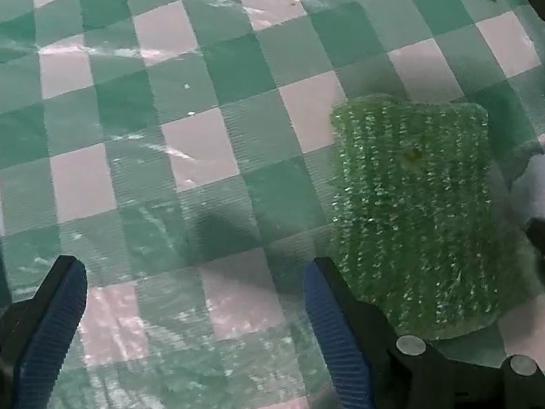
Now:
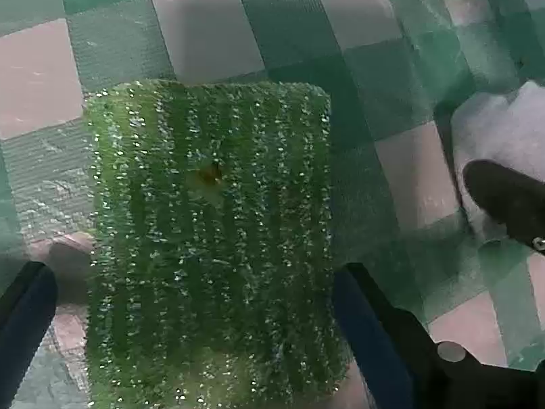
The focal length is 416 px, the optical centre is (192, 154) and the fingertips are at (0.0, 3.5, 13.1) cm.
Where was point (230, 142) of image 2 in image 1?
[426, 137]
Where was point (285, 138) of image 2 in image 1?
[460, 134]
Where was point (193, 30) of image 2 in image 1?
[416, 72]
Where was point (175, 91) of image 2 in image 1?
[393, 102]
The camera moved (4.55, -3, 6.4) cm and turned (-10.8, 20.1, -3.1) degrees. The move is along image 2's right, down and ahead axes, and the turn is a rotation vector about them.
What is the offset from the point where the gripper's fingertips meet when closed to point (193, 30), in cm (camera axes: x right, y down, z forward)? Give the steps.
Match in image 1: (416, 72)
Lens distortion: too large to triangulate
Depth ≈ 13.2 cm
Right of the camera = (x − centre x) × depth ÷ focal length = (193 − 192) × 13.2 ÷ 416 = 0.0 cm
Down from the camera = (y − centre y) × depth ÷ focal length = (30 − 154) × 13.2 ÷ 416 = -3.9 cm
Offset = (right, down, depth) − fingertips = (0.0, -3.9, 13.2) − (0.0, 3.5, 13.1) = (0.0, -7.4, 0.1) cm
Would the fingertips close on that exact spot? no
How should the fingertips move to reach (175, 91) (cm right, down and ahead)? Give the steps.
Match in image 1: (393, 102)
Lens distortion: too large to triangulate
Depth ≈ 12.2 cm
Right of the camera = (x − centre x) × depth ÷ focal length = (175 − 192) × 12.2 ÷ 416 = -0.5 cm
Down from the camera = (y − centre y) × depth ÷ focal length = (91 − 154) × 12.2 ÷ 416 = -1.8 cm
Offset = (right, down, depth) − fingertips = (-0.5, -1.8, 12.2) − (0.0, 3.5, 13.1) = (-0.5, -5.3, -0.9) cm
Would the fingertips close on that exact spot? no
